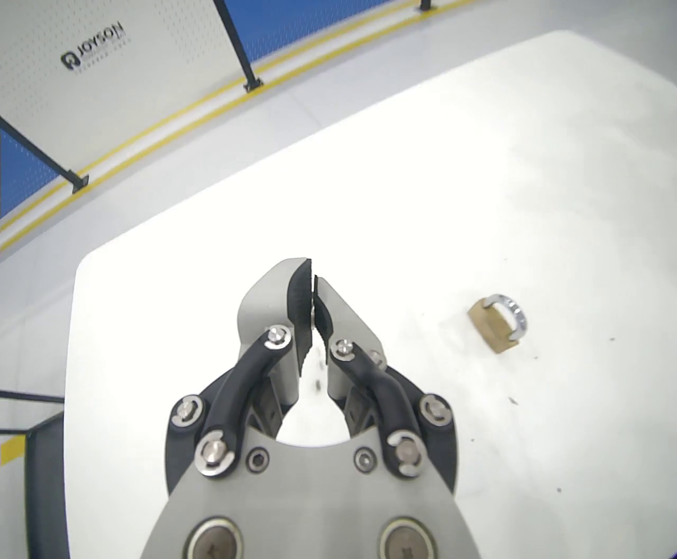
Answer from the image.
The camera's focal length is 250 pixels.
Question: Give the 3D distance separating the white table seen at (423, 158) and the surface at (95, 412). Measure in centimeters.
Answer: 53.8 cm

Question: What's the distance from my viewpoint to the white table seen at (423, 158) in centimeters?
Answer: 34.3 cm

Question: how far away is the surface at (463, 388) from the camera in this shot
Measure in centimeters.
Answer: 22.0 cm

Question: Say how far the surface at (575, 277) is from the surface at (439, 52). Measure in centimeters.
Answer: 193.1 cm

Question: From the camera, how far is the surface at (439, 52) in centimeters?
Answer: 146.3 cm

Question: Checking: how far is the surface at (463, 388) from the surface at (528, 73) in centimeters?
Answer: 49.7 cm

Question: I'd like the distance from the camera to the surface at (528, 73). Measure in centimeters.
Answer: 36.8 cm

Question: Give the 3D distance separating the surface at (578, 375) and the surface at (231, 18). Measure in centimeters.
Answer: 222.7 cm

